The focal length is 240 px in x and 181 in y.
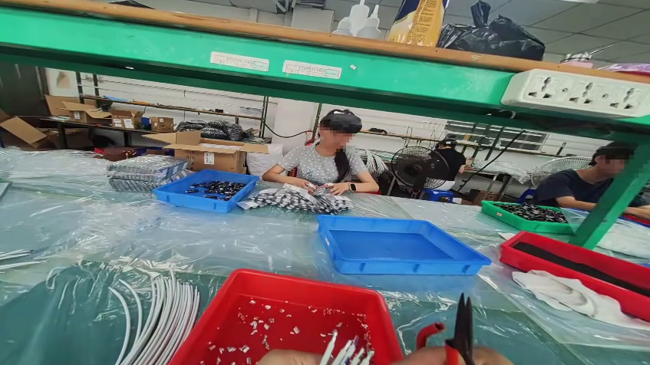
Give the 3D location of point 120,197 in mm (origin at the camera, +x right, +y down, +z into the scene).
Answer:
(-640, 64, 683)

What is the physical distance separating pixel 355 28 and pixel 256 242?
593 millimetres

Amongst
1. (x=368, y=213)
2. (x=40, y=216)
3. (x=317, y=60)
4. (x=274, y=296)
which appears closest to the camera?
(x=317, y=60)

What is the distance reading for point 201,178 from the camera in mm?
982

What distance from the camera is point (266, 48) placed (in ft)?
0.959

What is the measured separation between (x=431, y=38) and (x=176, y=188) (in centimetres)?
83.4

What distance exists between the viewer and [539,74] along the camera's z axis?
310mm

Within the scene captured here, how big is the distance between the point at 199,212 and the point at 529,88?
783mm

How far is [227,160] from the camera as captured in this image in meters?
1.107

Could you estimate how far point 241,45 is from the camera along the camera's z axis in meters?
0.288

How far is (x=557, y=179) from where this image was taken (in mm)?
1621

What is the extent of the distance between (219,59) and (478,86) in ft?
1.115

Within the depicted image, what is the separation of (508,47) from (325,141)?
834 millimetres

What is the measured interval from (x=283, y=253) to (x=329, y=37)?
0.529 meters

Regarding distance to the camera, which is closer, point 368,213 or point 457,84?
point 457,84

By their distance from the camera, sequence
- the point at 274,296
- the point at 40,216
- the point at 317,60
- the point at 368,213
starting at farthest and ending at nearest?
1. the point at 368,213
2. the point at 40,216
3. the point at 274,296
4. the point at 317,60

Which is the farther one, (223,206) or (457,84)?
(223,206)

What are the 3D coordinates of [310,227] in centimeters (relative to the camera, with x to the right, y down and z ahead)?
(-4.7, 17.6, 70.8)

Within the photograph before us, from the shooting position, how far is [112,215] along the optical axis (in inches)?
19.88

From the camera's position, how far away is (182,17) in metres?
0.262

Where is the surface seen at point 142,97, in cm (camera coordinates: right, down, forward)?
(-235.4, -144.6, 282.5)

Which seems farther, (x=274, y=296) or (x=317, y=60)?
(x=274, y=296)

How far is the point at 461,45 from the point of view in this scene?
380mm
